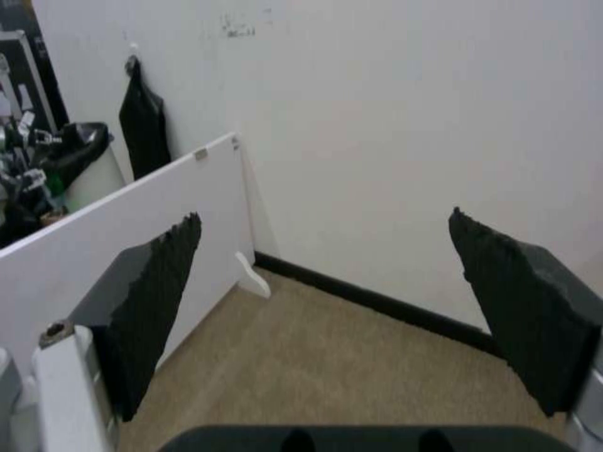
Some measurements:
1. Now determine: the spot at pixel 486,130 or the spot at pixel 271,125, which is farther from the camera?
The spot at pixel 271,125 is more distant.
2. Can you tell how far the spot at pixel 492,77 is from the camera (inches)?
Somewhere near 25.8 inches.
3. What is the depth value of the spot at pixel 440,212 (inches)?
Somewhere near 31.9 inches.
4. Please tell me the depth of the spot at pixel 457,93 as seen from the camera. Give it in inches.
About 27.5 inches from the camera.
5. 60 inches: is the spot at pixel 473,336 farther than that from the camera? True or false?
False.
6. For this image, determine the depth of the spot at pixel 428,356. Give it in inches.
That's 34.6 inches.
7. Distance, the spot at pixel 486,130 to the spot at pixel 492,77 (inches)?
That's roughly 3.4 inches.
